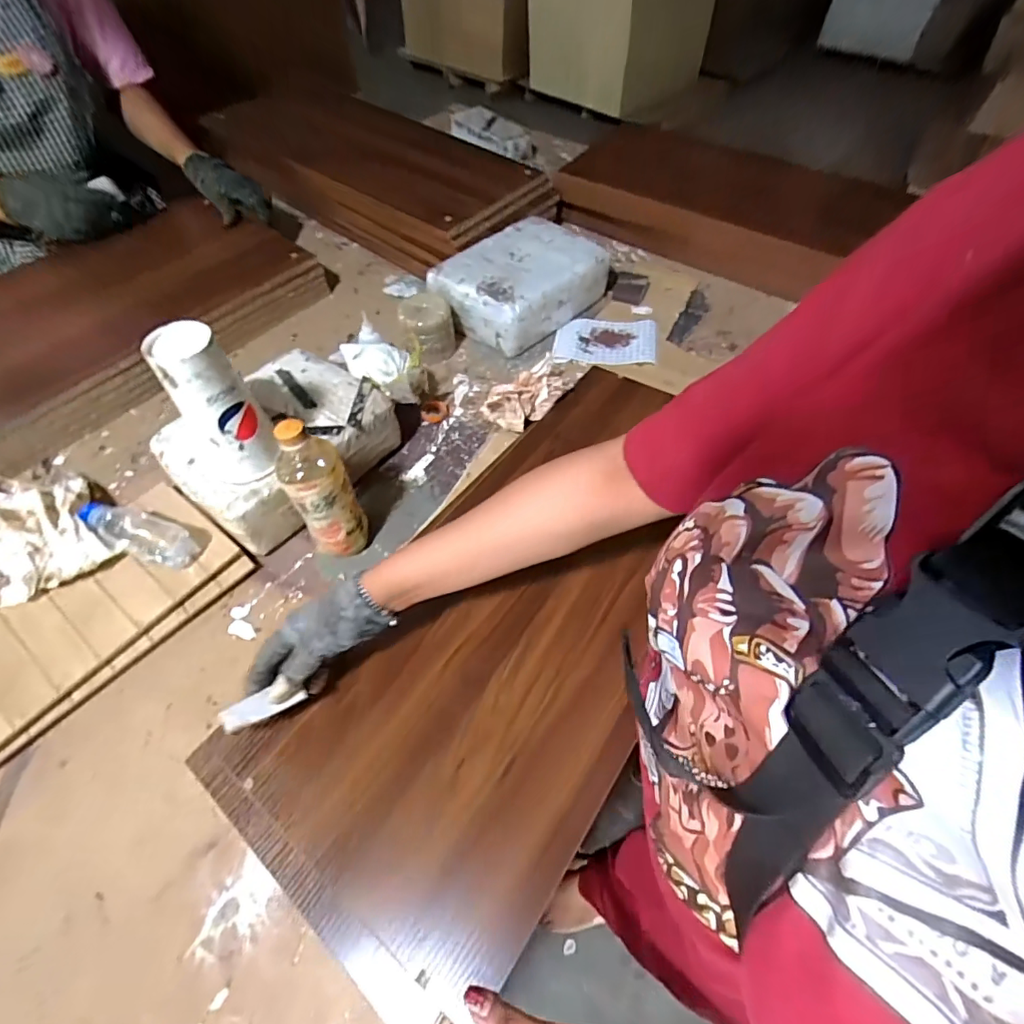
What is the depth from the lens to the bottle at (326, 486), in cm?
58.0
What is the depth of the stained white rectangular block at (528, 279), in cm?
90.7
